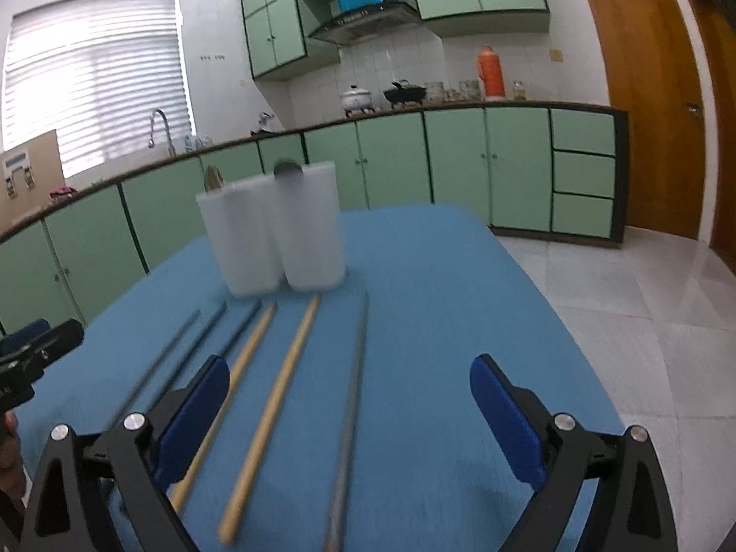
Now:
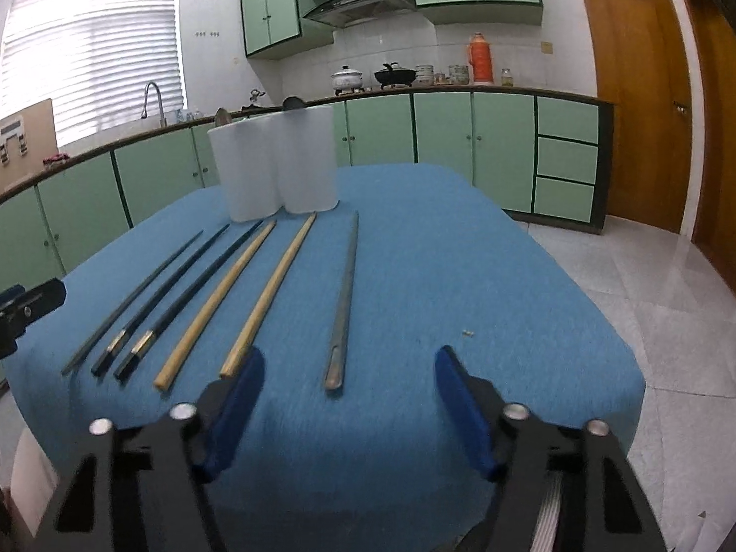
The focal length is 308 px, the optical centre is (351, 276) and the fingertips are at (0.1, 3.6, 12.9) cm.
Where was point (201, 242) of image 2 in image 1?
[197, 328]
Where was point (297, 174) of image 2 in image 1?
[298, 249]
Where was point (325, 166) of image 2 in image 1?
[328, 234]
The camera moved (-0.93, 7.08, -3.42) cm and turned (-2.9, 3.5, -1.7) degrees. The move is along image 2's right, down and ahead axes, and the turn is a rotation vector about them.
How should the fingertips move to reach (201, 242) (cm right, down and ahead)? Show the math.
Same point in image 1: (197, 328)
Lens distortion: too large to triangulate
Depth ≈ 31.5 cm
Right of the camera ≈ -16.9 cm
Down from the camera ≈ -3.9 cm
Offset = (right, down, depth) - fingertips = (-16.9, -3.9, 31.5) - (0.1, 3.6, 12.9) = (-17.0, -7.5, 18.6) cm
Between the fingers? no
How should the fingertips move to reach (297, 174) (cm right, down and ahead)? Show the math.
Same point in image 1: (298, 249)
Lens distortion: too large to triangulate
Depth ≈ 33.4 cm
Right of the camera ≈ -6.2 cm
Down from the camera ≈ -11.6 cm
Offset = (right, down, depth) - fingertips = (-6.2, -11.6, 33.4) - (0.1, 3.6, 12.9) = (-6.3, -15.2, 20.5) cm
Between the fingers? no
